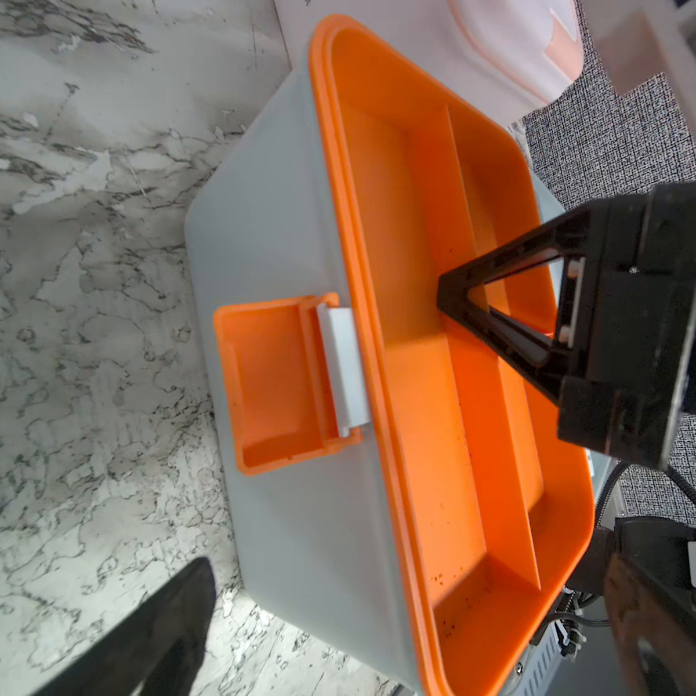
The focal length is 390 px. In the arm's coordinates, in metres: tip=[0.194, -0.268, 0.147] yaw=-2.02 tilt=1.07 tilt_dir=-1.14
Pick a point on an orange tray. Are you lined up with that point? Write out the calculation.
Orange tray: pixel (491, 494)
Where the gripper would land if it went straight down: (183, 526)
Error right in the picture ≈ 0.098 m
Error up in the picture ≈ 0.013 m
Picture right, in the arm's axes = (cos(yaw), sin(yaw)) = (cos(-2.02), sin(-2.02)) = (-0.434, -0.901)
Picture up, in the arm's axes = (-sin(yaw), cos(yaw)) = (0.901, -0.434)
Move = error right × picture right + error up × picture up = 0.098 × (-0.434, -0.901) + 0.013 × (0.901, -0.434) = (-0.031, -0.094) m
New position = tip + move = (0.194, -0.268) + (-0.031, -0.094) = (0.163, -0.362) m
Distance to move = √((-0.031)² + (-0.094)²) = 0.099 m
Lined up (within 0.02 m)? 0.099 ≥ 0.02, so no
